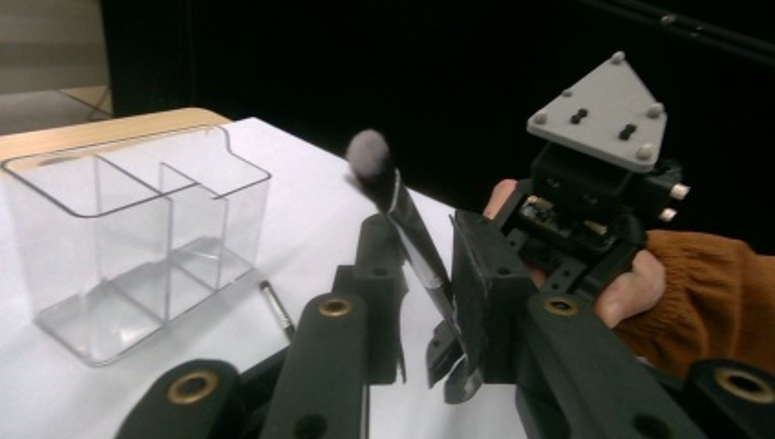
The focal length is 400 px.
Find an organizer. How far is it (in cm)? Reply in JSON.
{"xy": [138, 209], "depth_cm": 18.7}
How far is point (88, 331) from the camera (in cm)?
20.5
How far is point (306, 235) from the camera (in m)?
0.382
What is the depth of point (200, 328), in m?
0.258
